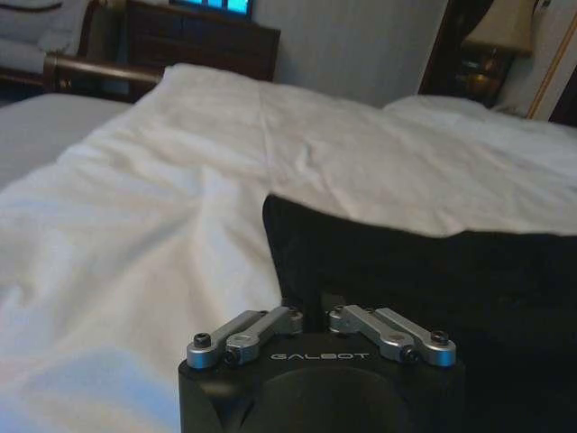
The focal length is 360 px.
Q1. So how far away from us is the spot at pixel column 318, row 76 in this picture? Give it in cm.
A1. 346.0 centimetres

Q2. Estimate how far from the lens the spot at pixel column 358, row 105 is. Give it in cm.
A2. 155.5 centimetres

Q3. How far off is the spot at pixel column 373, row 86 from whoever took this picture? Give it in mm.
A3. 3578 millimetres

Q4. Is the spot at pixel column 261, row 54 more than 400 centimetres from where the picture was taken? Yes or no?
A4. no

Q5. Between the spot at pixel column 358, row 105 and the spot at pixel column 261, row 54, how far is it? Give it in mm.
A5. 1630 millimetres

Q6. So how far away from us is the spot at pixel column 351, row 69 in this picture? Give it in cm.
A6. 347.4 centimetres

